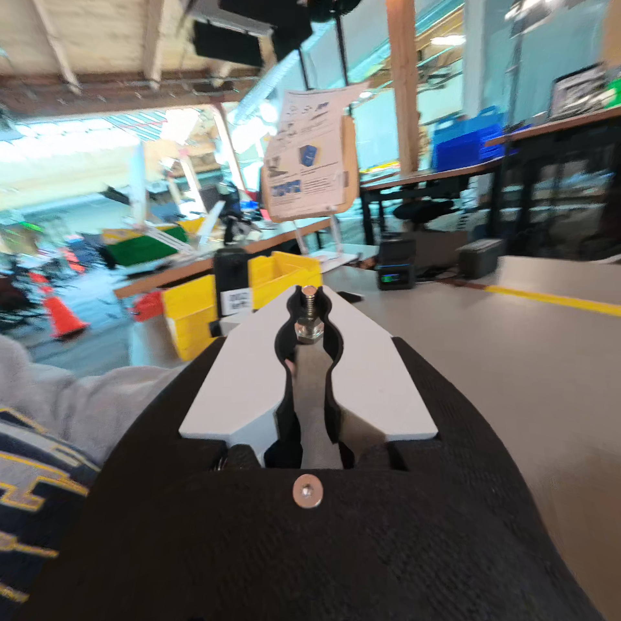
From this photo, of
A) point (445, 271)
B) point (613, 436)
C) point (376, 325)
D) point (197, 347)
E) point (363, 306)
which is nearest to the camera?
point (376, 325)

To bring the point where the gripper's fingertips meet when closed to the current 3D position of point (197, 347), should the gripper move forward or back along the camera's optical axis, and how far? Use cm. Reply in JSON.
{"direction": "forward", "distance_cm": 28.3}

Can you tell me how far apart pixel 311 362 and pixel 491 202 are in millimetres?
2034

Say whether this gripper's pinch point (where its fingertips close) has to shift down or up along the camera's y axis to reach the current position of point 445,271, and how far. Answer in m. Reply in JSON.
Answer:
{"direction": "up", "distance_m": 0.073}

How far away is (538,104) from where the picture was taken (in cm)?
269.5

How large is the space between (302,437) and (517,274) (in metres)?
0.50

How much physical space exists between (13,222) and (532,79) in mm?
8045

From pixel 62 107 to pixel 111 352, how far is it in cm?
473.2

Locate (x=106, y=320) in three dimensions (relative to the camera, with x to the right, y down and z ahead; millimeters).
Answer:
(-2412, 120, 3081)

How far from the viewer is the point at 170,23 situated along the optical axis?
11.815 feet

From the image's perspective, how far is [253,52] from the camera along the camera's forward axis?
817 millimetres

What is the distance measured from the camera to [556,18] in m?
2.38

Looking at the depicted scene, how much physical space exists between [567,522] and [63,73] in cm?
670.3

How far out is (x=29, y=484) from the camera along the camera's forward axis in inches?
7.09

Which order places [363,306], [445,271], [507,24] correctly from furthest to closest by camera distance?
[507,24] > [445,271] > [363,306]

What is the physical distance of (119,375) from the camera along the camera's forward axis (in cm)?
33.5

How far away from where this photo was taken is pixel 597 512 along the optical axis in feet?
0.58

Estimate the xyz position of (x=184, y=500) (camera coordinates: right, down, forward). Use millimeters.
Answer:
(-24, 36, 49)

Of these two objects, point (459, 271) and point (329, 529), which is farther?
point (459, 271)

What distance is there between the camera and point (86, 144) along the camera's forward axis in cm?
493.5

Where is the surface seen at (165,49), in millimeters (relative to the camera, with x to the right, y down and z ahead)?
(-2290, -4128, 4123)

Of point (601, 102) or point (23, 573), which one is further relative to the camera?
point (601, 102)

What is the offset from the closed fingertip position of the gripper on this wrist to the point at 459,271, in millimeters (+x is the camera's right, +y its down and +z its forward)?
(305, -66, 379)

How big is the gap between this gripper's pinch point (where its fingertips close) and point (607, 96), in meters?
1.93

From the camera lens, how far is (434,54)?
3.66 meters

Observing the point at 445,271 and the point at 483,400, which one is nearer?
the point at 483,400
